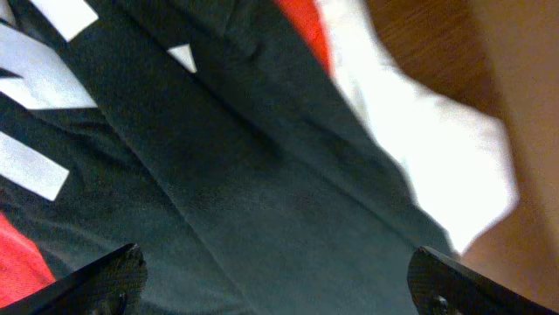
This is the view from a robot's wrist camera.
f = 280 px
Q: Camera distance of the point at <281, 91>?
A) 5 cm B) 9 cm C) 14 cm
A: C) 14 cm
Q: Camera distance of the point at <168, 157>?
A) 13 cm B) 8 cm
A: A) 13 cm
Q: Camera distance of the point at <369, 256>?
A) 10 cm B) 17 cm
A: B) 17 cm
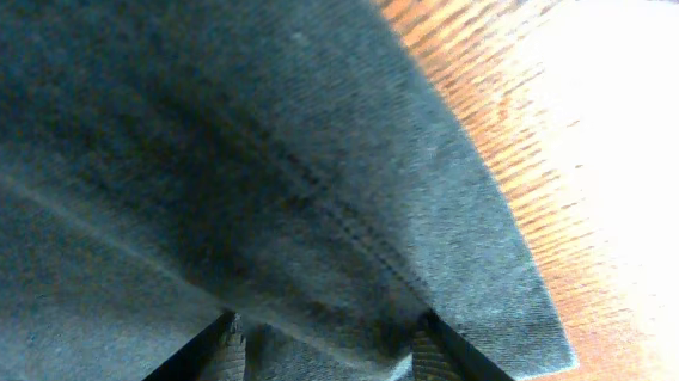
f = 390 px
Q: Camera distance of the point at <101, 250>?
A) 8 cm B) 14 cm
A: A) 8 cm
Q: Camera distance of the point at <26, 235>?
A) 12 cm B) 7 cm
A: B) 7 cm
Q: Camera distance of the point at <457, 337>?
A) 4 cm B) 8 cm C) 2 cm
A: B) 8 cm
